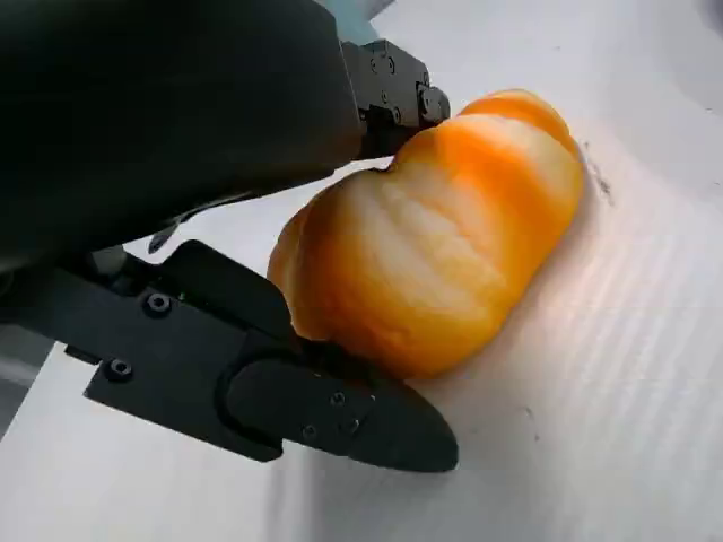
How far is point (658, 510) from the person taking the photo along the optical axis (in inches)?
3.23

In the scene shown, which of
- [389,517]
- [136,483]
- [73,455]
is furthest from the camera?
[73,455]

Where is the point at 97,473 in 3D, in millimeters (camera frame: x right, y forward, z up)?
(-164, 267, -122)

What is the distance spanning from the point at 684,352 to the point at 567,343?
25 millimetres

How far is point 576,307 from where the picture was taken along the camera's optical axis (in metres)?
0.114

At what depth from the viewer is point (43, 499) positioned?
30.9cm

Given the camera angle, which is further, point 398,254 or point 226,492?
point 226,492

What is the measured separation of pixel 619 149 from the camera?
0.131m

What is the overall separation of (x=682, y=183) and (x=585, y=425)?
6.7 cm

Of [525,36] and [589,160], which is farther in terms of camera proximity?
[525,36]

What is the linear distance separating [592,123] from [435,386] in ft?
0.323

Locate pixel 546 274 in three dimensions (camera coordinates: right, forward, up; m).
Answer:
(0.050, 0.126, -0.001)

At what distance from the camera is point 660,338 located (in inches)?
3.83

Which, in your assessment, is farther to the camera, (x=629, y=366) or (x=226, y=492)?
(x=226, y=492)

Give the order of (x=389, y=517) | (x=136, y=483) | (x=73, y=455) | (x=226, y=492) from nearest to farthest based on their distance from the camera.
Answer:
(x=389, y=517) → (x=226, y=492) → (x=136, y=483) → (x=73, y=455)

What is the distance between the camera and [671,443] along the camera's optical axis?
86 millimetres

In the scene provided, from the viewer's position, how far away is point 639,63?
143 mm

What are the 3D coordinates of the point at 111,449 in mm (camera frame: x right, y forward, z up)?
(-159, 273, -110)

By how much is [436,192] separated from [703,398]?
0.231 feet

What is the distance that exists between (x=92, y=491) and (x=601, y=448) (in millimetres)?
286

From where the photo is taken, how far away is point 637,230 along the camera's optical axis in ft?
0.373

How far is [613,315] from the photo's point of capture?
4.20 inches

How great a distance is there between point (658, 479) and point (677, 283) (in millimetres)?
43
